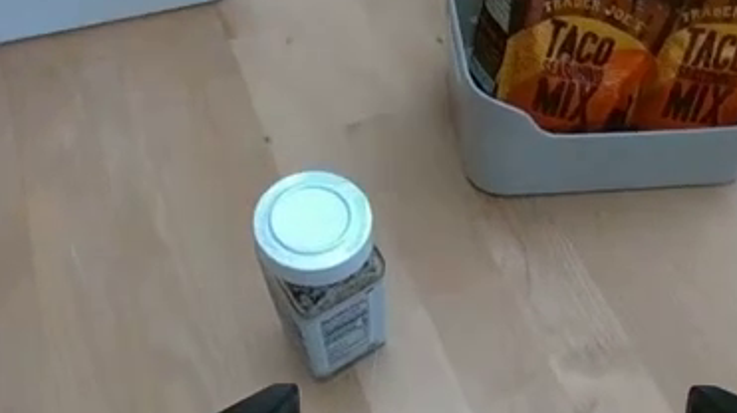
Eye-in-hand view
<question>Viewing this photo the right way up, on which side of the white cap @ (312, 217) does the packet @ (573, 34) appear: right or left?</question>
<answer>right</answer>
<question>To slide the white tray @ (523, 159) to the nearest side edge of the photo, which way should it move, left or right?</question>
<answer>right</answer>
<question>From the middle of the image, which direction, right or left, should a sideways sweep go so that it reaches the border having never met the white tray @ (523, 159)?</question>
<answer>left</answer>
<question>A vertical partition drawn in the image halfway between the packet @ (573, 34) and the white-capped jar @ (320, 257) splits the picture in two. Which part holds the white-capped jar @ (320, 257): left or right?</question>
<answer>left</answer>
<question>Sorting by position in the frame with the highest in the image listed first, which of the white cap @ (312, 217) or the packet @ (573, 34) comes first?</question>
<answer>the packet</answer>
